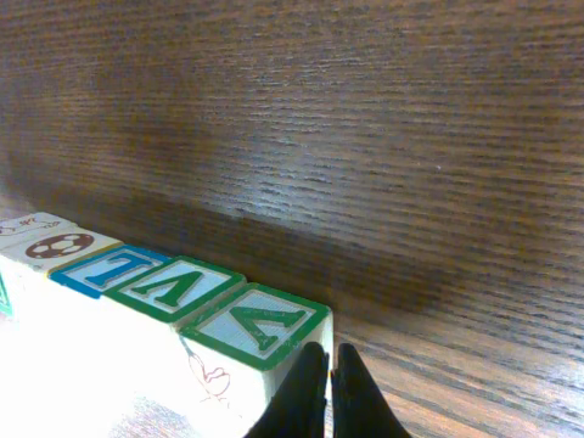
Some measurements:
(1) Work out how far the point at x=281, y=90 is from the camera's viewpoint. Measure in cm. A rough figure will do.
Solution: About 10 centimeters from the camera.
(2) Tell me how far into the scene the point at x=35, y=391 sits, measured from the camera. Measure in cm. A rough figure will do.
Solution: It's roughly 27 centimeters from the lens.
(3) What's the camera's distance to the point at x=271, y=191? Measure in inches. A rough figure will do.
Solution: Approximately 4 inches.
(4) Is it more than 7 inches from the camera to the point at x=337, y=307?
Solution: No.
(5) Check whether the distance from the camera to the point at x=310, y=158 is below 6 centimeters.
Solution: No.
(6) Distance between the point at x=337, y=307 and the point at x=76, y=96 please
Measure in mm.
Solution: roughly 117 millimeters
